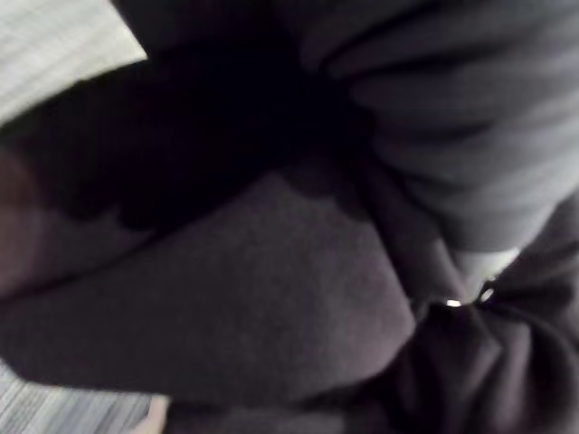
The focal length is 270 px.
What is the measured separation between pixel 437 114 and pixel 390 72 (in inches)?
0.73

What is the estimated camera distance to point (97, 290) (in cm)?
8.2

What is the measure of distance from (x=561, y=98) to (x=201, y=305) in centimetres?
12.4

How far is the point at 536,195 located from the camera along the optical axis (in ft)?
0.30

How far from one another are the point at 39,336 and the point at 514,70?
14.2 cm

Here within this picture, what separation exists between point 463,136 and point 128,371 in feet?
0.38

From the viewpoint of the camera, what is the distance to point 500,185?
3.43 inches

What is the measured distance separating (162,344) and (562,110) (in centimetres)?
12.7

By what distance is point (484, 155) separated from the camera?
0.08 m

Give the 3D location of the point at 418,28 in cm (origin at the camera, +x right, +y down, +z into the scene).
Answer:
(2.9, -4.8, 6.7)

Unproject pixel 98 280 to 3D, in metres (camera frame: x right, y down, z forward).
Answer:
(-0.061, 0.017, 0.084)

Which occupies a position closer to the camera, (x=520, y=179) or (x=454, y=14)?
(x=454, y=14)

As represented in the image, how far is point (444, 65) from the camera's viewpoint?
2.76 inches

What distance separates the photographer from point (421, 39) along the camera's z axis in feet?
0.22

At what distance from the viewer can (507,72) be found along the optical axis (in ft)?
0.22

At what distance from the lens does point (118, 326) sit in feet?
0.25

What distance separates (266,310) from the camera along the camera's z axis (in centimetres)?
9.5

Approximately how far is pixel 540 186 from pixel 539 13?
5.4cm

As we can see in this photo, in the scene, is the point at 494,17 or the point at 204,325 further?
the point at 204,325

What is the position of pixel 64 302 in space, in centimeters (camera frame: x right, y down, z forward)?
(-6.9, 2.3, 8.1)
